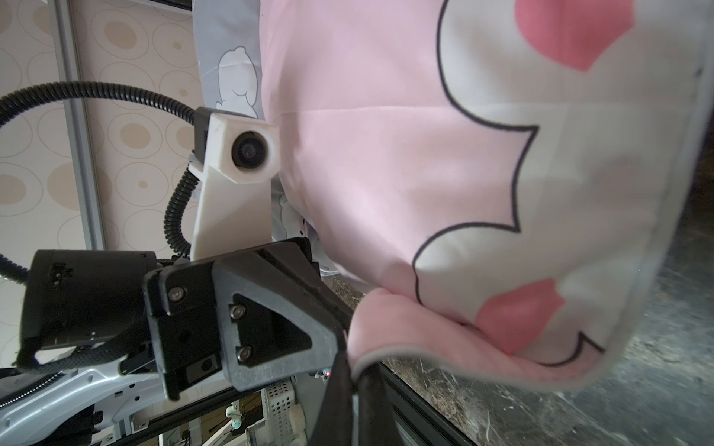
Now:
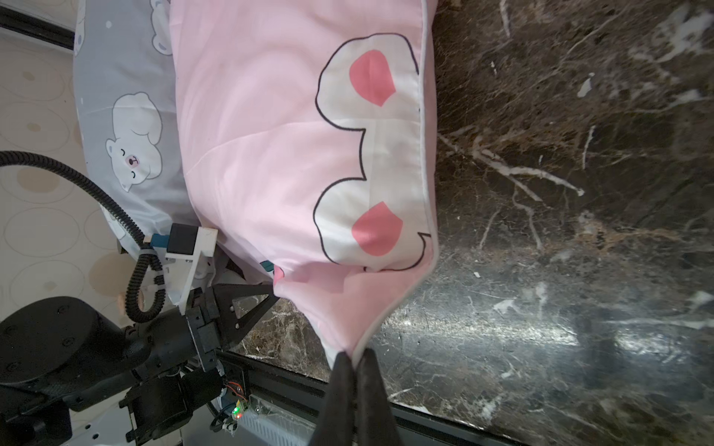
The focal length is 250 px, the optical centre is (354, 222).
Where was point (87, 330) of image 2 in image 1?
moved
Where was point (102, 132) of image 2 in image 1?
[212, 94]
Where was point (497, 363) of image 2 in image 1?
out of view
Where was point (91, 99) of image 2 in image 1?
[204, 60]
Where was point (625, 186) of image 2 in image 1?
out of view
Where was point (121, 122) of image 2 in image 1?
[225, 83]
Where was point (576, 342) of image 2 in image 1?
out of view
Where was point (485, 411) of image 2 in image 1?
out of view
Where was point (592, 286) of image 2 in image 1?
out of view
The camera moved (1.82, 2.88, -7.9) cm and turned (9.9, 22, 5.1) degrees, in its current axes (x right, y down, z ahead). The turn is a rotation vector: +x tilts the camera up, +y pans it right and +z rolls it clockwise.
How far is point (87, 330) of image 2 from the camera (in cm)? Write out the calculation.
Same point in image 1: it moved, so can't triangulate
Depth ~ 19.8 cm
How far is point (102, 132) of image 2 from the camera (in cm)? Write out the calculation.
Same point in image 1: (212, 94)
Lens distortion: small, but non-square pixels can throw off triangulation
Depth ~ 36.4 cm
